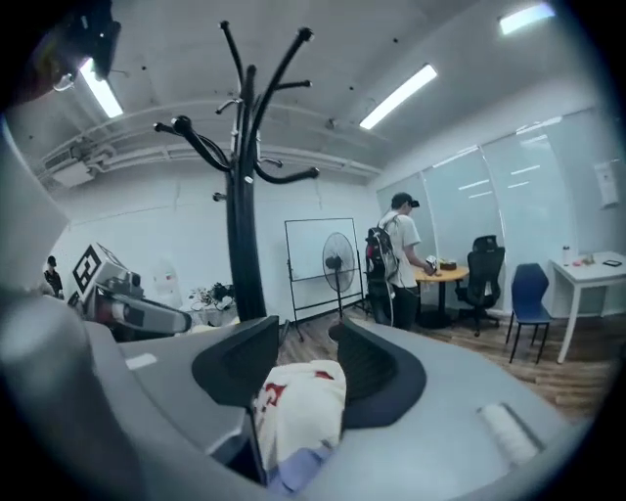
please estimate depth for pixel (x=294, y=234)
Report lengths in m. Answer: 2.151 m
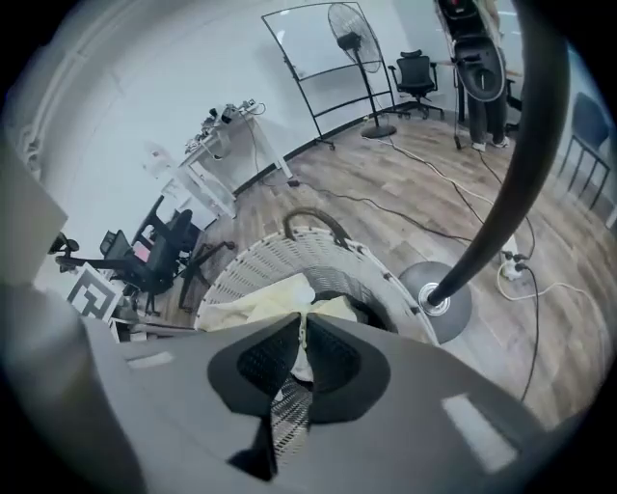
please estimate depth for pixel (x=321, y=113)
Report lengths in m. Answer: 1.328 m
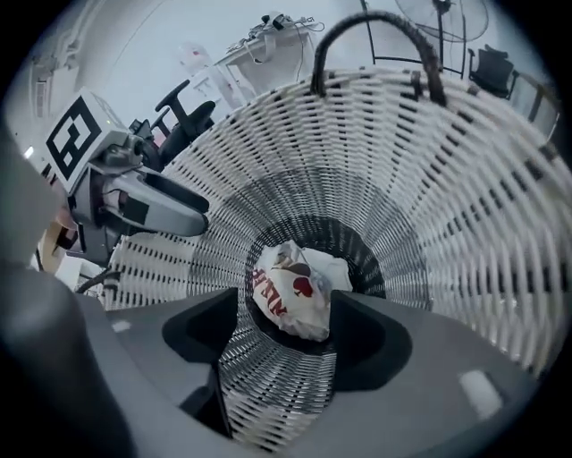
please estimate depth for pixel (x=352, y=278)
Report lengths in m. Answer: 0.326 m
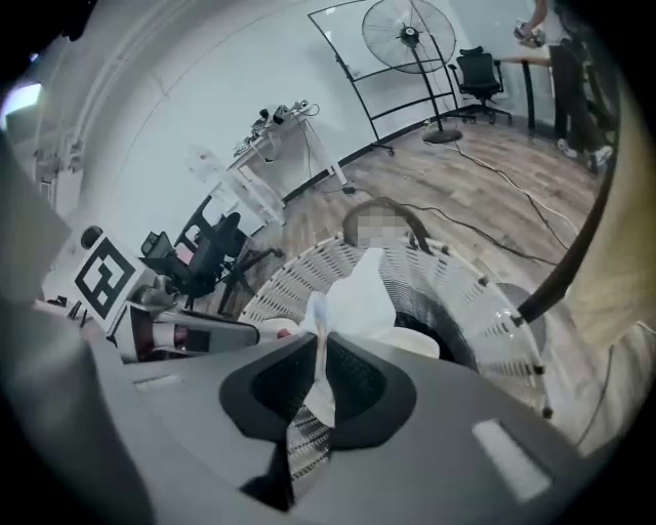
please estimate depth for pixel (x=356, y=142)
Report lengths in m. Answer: 1.619 m
